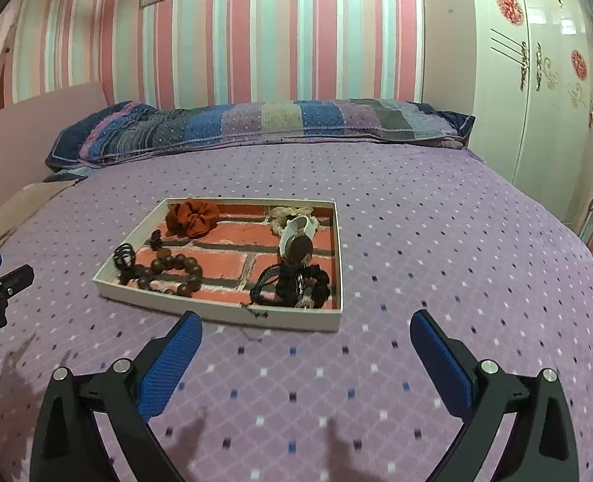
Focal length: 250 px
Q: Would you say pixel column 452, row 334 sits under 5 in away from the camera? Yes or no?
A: no
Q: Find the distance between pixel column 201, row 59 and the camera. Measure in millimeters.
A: 1242 mm
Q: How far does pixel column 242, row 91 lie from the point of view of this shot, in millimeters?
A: 1384 mm
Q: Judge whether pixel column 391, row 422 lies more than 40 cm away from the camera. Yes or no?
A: no
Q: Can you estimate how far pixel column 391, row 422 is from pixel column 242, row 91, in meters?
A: 1.696 m
